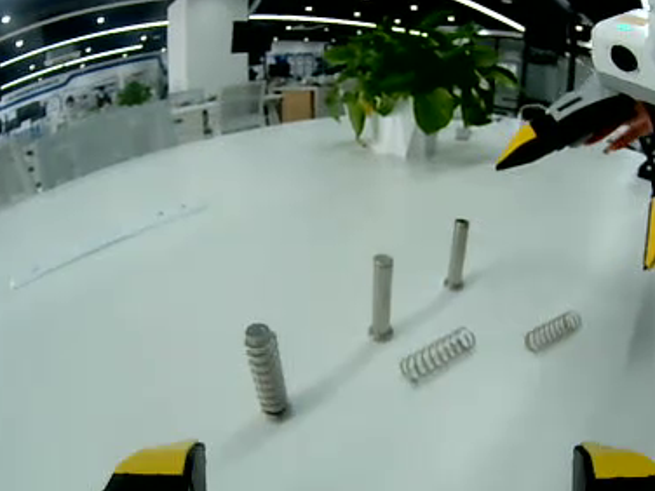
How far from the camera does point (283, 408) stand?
18.4 cm

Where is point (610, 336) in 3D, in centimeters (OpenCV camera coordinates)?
(21.7, 6.5, 21.7)

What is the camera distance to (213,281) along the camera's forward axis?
1.055 ft

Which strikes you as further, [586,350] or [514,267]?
[514,267]

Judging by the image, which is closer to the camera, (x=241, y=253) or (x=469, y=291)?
(x=469, y=291)

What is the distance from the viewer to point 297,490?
0.145 meters

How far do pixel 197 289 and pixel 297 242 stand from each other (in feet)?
0.383

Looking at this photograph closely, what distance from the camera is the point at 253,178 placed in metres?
0.619

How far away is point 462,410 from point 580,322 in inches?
5.52

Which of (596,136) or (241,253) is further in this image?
(241,253)

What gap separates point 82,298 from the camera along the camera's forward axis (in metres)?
0.309

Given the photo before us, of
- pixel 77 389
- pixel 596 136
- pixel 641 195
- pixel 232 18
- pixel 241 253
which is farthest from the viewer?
pixel 232 18

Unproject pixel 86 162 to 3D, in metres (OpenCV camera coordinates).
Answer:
(-0.682, -0.250, 0.861)

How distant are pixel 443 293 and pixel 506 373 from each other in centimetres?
9.6

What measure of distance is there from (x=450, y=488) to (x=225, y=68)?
5782mm

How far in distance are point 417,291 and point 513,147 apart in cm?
15.1

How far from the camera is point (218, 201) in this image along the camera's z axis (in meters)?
0.521

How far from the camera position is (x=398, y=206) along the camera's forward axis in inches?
18.26

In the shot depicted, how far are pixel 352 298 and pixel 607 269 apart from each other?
274mm

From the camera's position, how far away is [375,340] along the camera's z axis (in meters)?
0.238

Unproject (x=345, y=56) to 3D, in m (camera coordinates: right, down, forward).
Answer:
(0.027, -0.412, 0.728)

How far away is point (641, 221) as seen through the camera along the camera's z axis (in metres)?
0.437

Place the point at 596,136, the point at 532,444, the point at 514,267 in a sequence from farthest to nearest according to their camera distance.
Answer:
the point at 514,267
the point at 596,136
the point at 532,444
